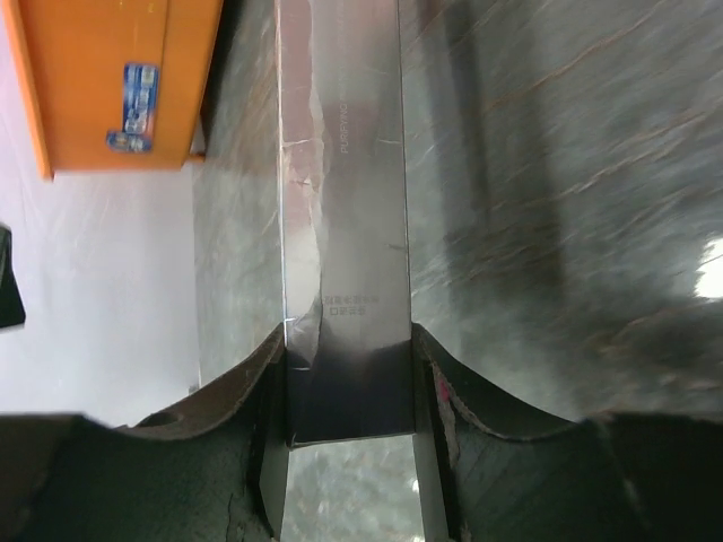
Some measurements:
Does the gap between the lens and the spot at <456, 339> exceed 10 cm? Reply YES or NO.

YES

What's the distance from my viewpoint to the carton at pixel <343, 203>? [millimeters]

I'd estimate 122 mm.

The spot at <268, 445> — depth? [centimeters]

The camera is 9 cm from the spot at <268, 445>.

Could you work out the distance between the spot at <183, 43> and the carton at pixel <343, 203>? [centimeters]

That's roughly 35 cm.

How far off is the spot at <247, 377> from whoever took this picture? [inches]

Roughly 4 in.

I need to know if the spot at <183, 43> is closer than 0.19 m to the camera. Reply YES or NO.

NO

